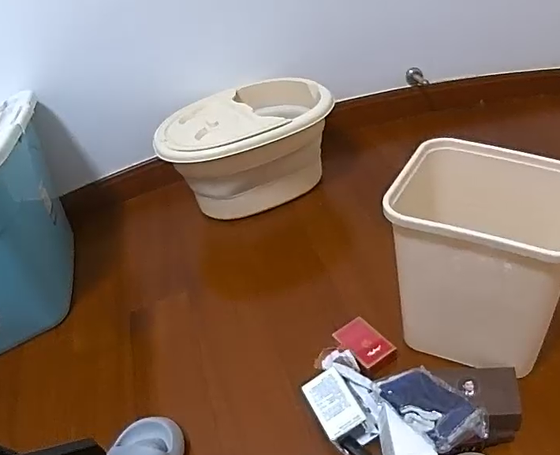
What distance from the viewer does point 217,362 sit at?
2.424ft

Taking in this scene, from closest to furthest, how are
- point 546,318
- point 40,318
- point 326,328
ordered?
point 546,318
point 326,328
point 40,318

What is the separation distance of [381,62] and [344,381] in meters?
0.908

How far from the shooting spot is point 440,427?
50.4 centimetres

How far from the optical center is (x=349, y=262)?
859 millimetres

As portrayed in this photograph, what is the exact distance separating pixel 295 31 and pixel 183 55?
268mm

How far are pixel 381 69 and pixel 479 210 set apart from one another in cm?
67.9

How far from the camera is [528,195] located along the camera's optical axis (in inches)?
24.31

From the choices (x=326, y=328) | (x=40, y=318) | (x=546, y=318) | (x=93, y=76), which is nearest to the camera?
(x=546, y=318)

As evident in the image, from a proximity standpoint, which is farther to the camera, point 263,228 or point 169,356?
point 263,228

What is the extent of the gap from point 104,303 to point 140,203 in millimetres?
342

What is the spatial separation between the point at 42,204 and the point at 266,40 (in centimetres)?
62.2

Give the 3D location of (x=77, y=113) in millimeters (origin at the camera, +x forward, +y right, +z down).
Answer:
(1082, -487, -294)

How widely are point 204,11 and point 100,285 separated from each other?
2.126ft

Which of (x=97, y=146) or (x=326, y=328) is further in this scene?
(x=97, y=146)

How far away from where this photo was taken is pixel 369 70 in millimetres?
1219

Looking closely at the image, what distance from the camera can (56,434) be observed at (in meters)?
0.686

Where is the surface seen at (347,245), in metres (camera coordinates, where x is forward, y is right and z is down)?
(0.895, 0.125, 0.033)

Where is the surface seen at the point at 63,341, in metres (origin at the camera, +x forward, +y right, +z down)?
(0.856, -0.425, 0.198)

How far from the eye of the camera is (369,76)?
1.229 m

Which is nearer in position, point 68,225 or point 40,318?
point 40,318

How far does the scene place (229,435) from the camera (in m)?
0.628

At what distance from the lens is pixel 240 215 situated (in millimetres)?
1025
